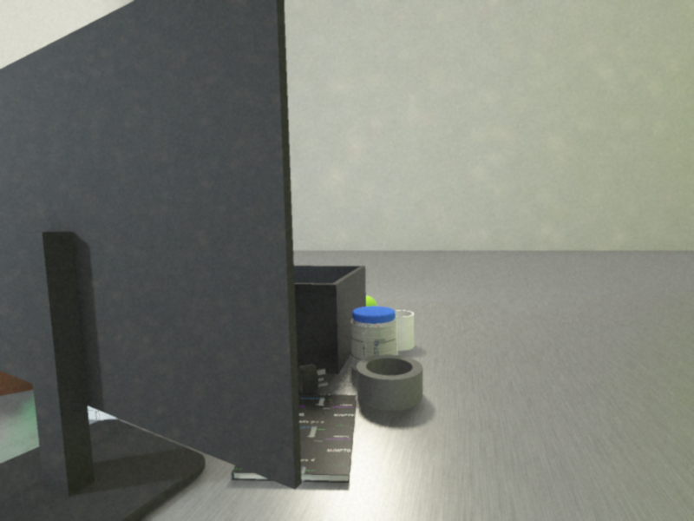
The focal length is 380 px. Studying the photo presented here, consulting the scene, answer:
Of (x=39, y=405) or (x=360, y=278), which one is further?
(x=360, y=278)

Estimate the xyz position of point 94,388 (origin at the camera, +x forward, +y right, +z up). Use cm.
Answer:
(39.4, -26.2, -13.3)

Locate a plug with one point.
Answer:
(310, 378)

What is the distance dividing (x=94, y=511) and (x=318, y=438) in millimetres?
239

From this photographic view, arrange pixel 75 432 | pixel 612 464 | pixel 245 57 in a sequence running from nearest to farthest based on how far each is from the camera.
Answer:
pixel 245 57
pixel 75 432
pixel 612 464

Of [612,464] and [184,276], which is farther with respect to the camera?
[612,464]

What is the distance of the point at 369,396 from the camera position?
1.912ft

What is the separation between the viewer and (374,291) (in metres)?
1.55

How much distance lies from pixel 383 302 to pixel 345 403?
772mm

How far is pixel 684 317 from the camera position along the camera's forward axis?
105.5cm

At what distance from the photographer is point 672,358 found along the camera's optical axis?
0.76 meters

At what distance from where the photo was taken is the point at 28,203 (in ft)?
1.40

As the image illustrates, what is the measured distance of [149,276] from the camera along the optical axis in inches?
12.98

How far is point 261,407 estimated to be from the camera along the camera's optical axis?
0.28 metres

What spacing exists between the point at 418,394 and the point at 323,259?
2427 mm

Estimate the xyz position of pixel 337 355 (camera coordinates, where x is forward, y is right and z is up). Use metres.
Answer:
(0.710, -0.019, -0.178)

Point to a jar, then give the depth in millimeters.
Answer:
(373,333), 686 millimeters

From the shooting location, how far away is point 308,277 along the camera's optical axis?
1.01m

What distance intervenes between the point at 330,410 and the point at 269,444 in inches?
11.50
